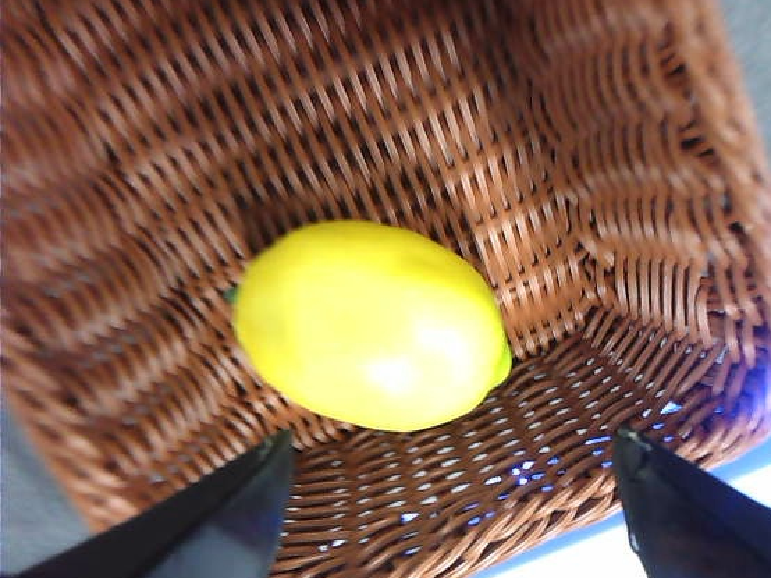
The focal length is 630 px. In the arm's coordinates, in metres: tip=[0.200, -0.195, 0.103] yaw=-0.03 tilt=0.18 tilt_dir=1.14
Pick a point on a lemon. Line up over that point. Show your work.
Lemon: pixel (369, 325)
Where the gripper would land: (445, 393)
Offset right in the image ≈ -0.021 m
Offset up in the image ≈ 0.019 m
Image right, in the arm's axes = (cos(yaw), sin(yaw)) = (cos(-0.03), sin(-0.03)) = (1.000, -0.030)
Image up, in the arm's axes = (-sin(yaw), cos(yaw)) = (0.030, 1.000)
Move = offset right × image right + offset up × image up = -0.021 × (1.000, -0.030) + 0.019 × (0.030, 1.000) = (-0.020, 0.020) m
Goal = tip + move = (0.200, -0.195) + (-0.020, 0.020) = (0.180, -0.175) m
Distance to move = √((-0.020)² + 0.020²) = 0.028 m
Lined up before moving (within 0.02 m)? 0.028 ≥ 0.02, so no
